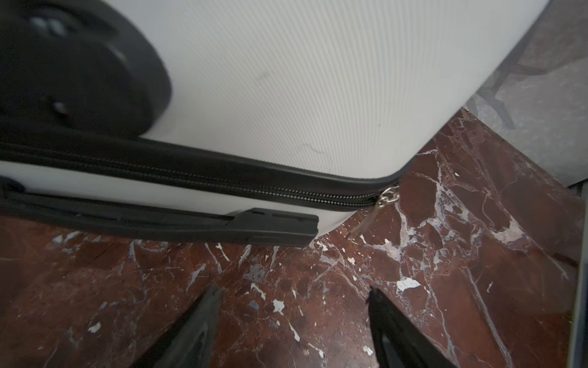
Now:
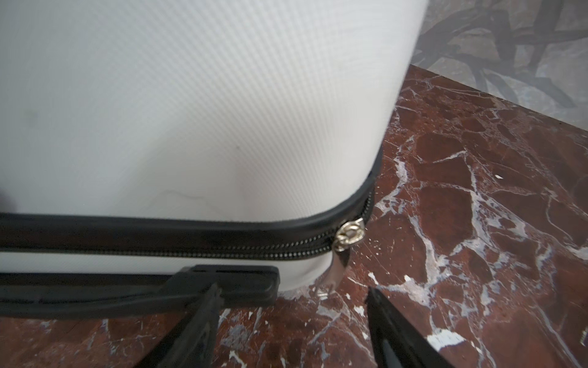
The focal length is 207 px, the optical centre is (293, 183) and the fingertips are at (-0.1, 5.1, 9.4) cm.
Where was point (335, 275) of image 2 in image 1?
[334, 234]
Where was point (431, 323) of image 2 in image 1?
[400, 273]
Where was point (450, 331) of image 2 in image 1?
[412, 279]
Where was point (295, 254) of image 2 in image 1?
[347, 204]
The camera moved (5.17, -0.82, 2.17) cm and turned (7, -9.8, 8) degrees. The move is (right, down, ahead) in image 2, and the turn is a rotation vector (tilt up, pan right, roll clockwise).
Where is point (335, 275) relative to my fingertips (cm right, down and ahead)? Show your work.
Match in image 1: (334, 234)
Lens distortion: small
With the camera's turn undone = (334, 234) rotated by (-7, 9.8, -8) degrees = (384, 256)
Shift in x = 384 − 335 = 49 px
Pixels from centre = 384 − 293 = 91 px
Depth = (focal length × move right − pixels from centre × move ahead) ÷ shift = (207 × 5.17 − 91 × 2.17) ÷ 49 = (1070.19 − 197.47) ÷ 49 = 872.72 ÷ 49 = 17.8 cm
Right of the camera ≈ 3.7 cm
Down from the camera ≈ 7.4 cm
Offset = (right, down, depth) − fingertips = (3.7, 7.4, 17.8) − (-0.1, 5.1, 9.4) = (3.8, 2.3, 8.4) cm
Would closing now pinch that exact spot? no
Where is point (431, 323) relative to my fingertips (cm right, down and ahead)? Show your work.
Match in image 1: (400, 273)
Lens distortion: small
With the camera's turn undone = (400, 273) rotated by (-7, 9.8, -8) degrees = (475, 297)
Shift in x = 475 − 431 = 44 px
Pixels from centre = 475 − 293 = 182 px
Depth = (focal length × move right − pixels from centre × move ahead) ÷ shift = (207 × 5.17 − 182 × 2.17) ÷ 44 = (1070.19 − 394.94) ÷ 44 = 675.25 ÷ 44 = 15.3 cm
Right of the camera ≈ 10.3 cm
Down from the camera ≈ 9.7 cm
Offset = (right, down, depth) − fingertips = (10.3, 9.7, 15.3) − (-0.1, 5.1, 9.4) = (10.4, 4.6, 5.9) cm
Would closing now pinch that exact spot? no
